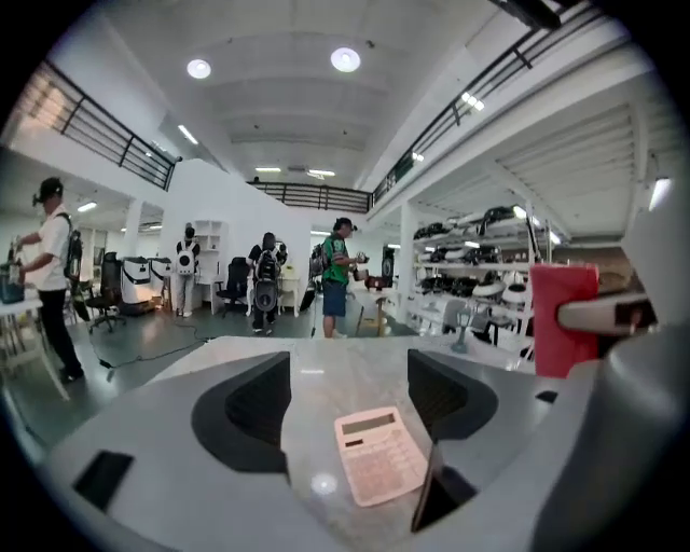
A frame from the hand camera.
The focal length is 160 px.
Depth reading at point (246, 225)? ~2.94 metres.
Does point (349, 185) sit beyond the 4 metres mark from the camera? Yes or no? Yes.
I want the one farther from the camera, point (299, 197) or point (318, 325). Point (299, 197).
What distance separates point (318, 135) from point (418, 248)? ~4.54 metres.
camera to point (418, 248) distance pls ~2.74 metres.
